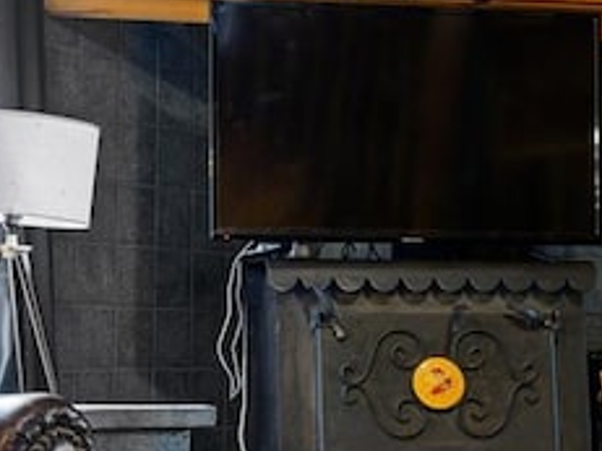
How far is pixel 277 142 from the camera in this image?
17.9 feet

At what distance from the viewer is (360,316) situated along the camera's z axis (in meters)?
5.32

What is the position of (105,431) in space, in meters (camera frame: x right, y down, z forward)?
(-0.40, 0.42, 4.53)

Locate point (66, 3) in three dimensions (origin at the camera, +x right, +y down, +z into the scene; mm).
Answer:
(-559, -529, 5408)

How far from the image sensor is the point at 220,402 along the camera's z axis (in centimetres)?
585

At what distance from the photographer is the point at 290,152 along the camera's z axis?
5.45 metres

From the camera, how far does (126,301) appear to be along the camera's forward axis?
18.3 ft

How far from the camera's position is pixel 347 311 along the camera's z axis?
532 cm

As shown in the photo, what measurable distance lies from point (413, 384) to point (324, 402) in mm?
218

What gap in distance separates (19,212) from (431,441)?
1233 mm

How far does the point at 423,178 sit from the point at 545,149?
32 cm

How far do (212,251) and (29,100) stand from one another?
895 mm

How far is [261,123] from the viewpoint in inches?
214

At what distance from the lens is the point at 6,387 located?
499 cm

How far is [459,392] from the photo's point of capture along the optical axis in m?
5.30

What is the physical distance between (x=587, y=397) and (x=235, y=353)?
98 cm

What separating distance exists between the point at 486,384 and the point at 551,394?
165 mm

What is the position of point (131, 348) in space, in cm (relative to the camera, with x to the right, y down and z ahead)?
(-42, 31, 559)
